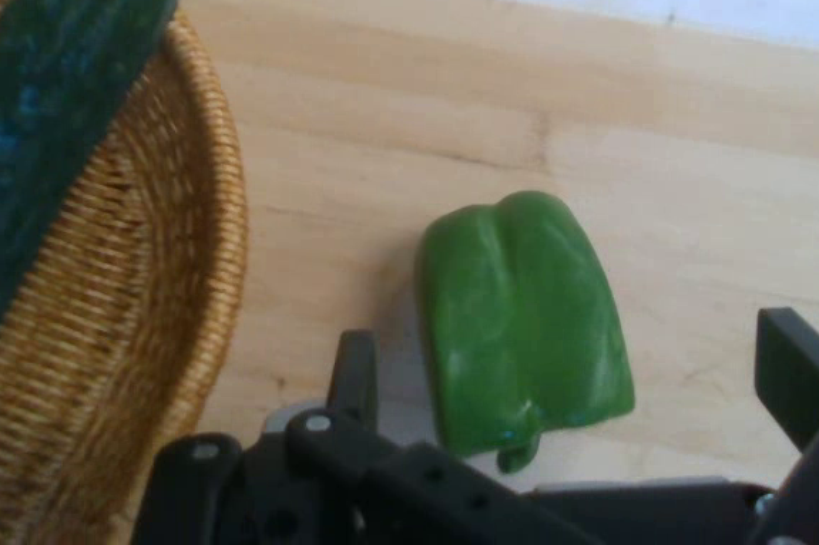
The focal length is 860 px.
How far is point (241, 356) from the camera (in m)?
0.31
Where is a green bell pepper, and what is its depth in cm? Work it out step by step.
Position in the image: (523, 320)
Opposite edges: (494, 205), (541, 433)
Apparent size = √((541 − 494)² + (433 − 205)²) = 233 px
Actual size ≈ 7.1 cm
Distance from the camera = focal length × actual size / apparent size = 860 × 7.1 / 233 = 26.2 cm
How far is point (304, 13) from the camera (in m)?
0.34
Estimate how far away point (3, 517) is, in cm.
29.0
